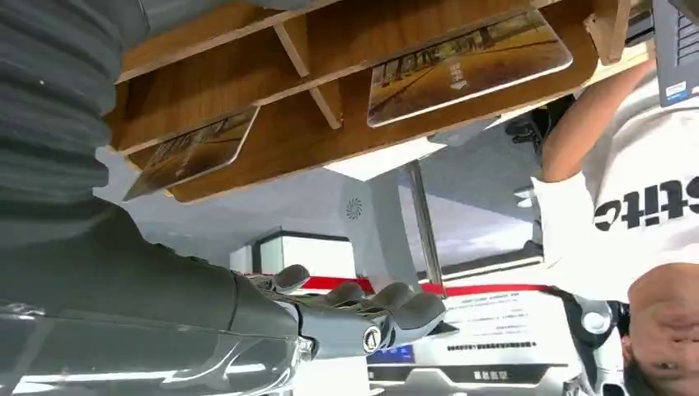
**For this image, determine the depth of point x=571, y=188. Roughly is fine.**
Approximately 76 centimetres.

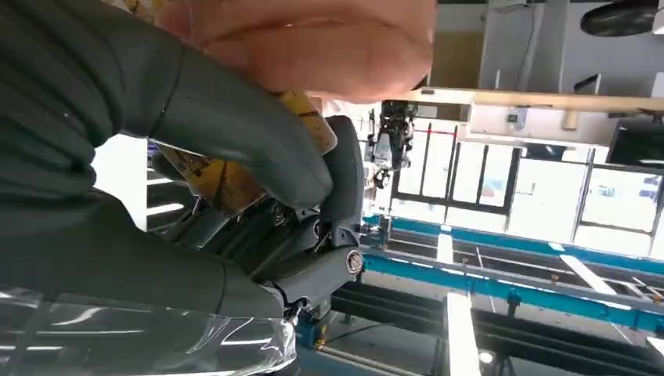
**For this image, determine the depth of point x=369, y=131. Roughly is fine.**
Approximately 440 centimetres.

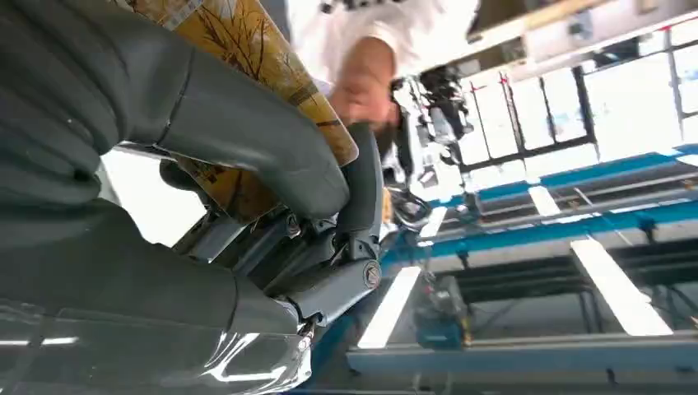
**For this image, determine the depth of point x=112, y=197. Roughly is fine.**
Approximately 298 centimetres.

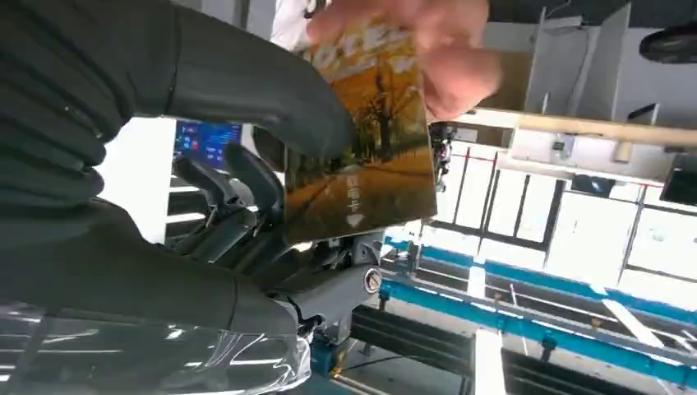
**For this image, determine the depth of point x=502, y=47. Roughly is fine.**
Approximately 275 centimetres.

